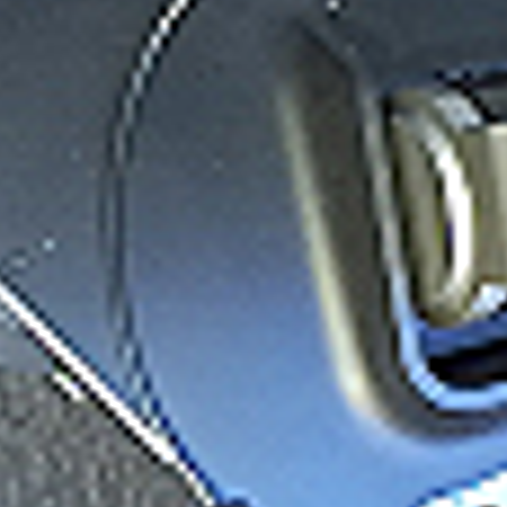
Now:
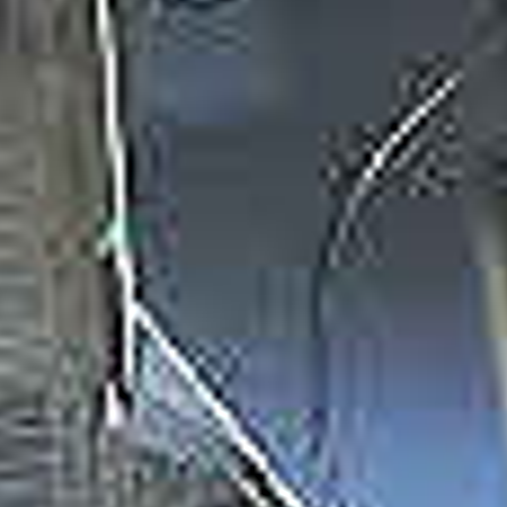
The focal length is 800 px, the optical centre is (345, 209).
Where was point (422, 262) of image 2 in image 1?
[218, 130]
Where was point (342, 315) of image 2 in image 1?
[135, 189]
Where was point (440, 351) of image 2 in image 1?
[241, 219]
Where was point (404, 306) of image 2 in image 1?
[201, 176]
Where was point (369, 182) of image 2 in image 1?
[155, 50]
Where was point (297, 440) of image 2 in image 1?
[94, 319]
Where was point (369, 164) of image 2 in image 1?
[155, 30]
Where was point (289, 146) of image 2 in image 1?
[63, 12]
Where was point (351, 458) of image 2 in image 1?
[154, 332]
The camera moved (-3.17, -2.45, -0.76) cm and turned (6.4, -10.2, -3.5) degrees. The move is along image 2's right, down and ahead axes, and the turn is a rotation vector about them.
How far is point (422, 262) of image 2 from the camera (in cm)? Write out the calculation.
In image 1: (218, 130)
Lens distortion: small
Without the rotation = (218, 130) rotated by (-6.4, 10.2, 3.5) degrees = (364, 217)
Disparity in x = 364 - 422 = -58 px
Pixels from centre = 364 - 345 = 19 px
Depth = (focal length · move right - pixels from centre · move ahead) / disparity = (800 · (-3.17) - 19 · (-0.76)) / (-58) = (-2536 - (-14.44)) / (-58) = -2521.56 / (-58) = 43.5 cm
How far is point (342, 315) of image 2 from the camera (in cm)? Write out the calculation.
In image 1: (135, 189)
Lens distortion: small
Without the rotation = (135, 189) rotated by (-6.4, 10.2, 3.5) degrees = (280, 270)
Disparity in x = 280 - 342 = -62 px
Pixels from centre = 280 - 345 = -65 px
Depth = (focal length · move right - pixels from centre · move ahead) / disparity = (800 · (-3.17) - (-65) · (-0.76)) / (-62) = (-2536 - 49.4) / (-62) = -2585.4 / (-62) = 41.7 cm
